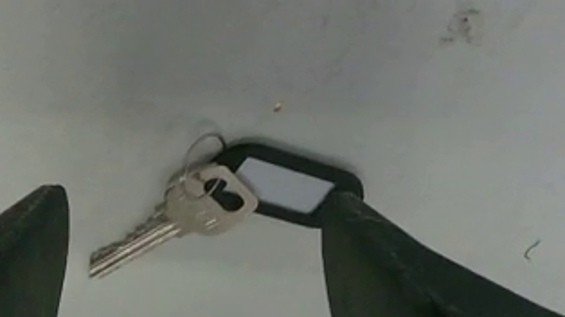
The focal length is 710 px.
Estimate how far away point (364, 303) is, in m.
0.11
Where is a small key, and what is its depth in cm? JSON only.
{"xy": [209, 200], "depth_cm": 19.2}
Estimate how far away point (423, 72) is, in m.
0.18
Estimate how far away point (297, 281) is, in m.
0.23
